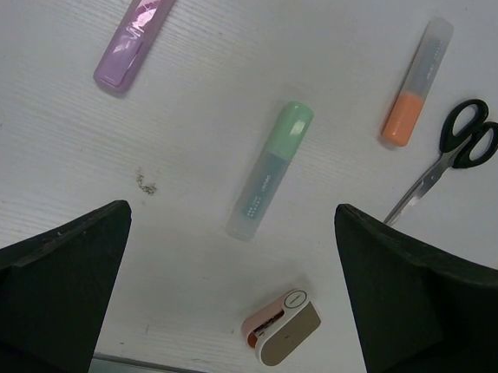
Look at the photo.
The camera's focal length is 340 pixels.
The estimated width of the orange marker @ 401,123 is 22 millimetres.
The estimated width of the pale-green marker @ 295,117 is 23 millimetres.
The object referred to as the orange marker @ 401,123 is roughly 120 millimetres long.
The object referred to as the pale-green marker @ 295,117 is roughly 118 millimetres long.
A string stretched from the purple marker @ 137,30 to the orange marker @ 401,123 would measure 223 millimetres.
